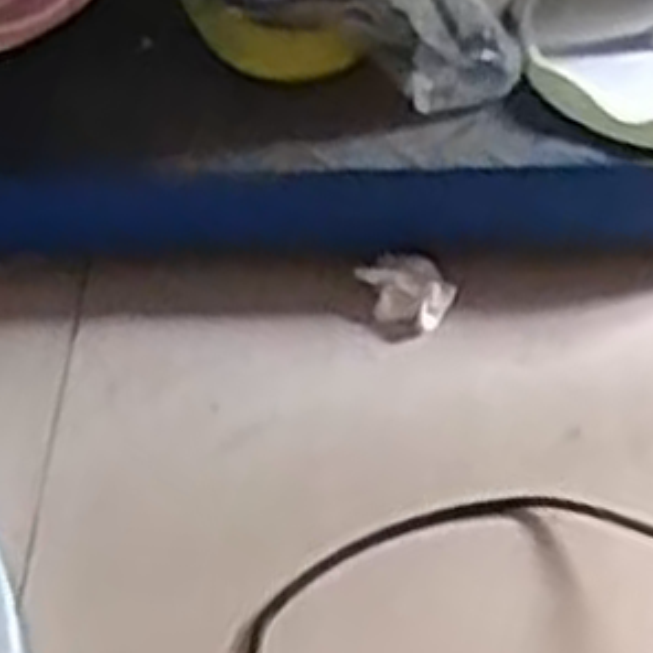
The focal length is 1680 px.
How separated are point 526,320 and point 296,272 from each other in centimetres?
11.2

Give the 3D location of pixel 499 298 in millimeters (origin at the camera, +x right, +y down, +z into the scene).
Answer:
(84, -13, 818)

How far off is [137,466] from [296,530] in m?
0.074

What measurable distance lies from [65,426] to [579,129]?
0.270 m

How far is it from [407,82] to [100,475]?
227 mm

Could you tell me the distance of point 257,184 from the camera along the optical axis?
76.3cm

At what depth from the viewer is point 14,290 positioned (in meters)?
0.786

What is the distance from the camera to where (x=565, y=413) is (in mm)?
767

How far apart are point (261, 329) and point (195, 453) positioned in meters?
0.080

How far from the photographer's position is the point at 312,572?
2.288 ft

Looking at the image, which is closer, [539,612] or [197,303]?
[539,612]

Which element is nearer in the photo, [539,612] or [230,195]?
[539,612]

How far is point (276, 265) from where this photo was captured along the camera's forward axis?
802 mm

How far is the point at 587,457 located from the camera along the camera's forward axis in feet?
2.468

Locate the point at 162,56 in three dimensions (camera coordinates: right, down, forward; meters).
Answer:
(-0.077, -0.127, 0.788)

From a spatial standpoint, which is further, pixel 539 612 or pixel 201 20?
pixel 201 20

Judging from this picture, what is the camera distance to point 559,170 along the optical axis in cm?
76.8

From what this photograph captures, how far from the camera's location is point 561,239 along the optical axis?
80.5cm

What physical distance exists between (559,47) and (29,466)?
1.039ft

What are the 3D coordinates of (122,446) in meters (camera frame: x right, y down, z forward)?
(-0.089, 0.052, 0.740)

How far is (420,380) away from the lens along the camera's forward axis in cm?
78.2
